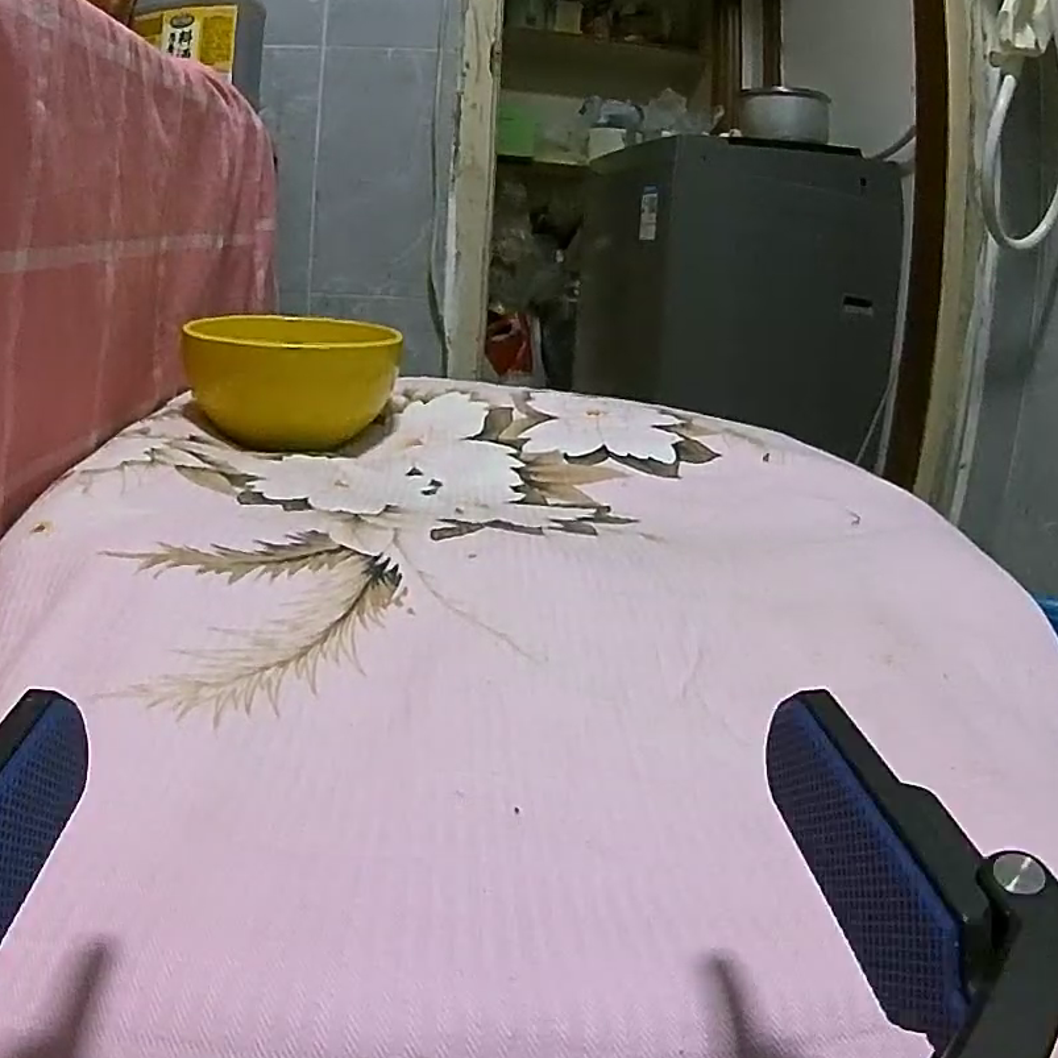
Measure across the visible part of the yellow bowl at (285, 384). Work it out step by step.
Real span ≈ 12.0 cm
Edges: (189, 382), (393, 382)
Apparent span = 393 - 189 = 204 px
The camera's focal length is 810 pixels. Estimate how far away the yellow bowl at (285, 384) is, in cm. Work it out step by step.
Distance from the camera = focal length * real span / apparent span = 810 * 12.0 / 204 = 47.6 cm
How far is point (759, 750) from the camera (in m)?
0.193
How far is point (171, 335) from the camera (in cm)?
53.0
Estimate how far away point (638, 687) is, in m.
0.221
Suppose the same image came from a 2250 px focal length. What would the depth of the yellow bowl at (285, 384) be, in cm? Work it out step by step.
Distance from the camera = focal length * real span / apparent span = 2250 * 12.0 / 204 = 132.4 cm
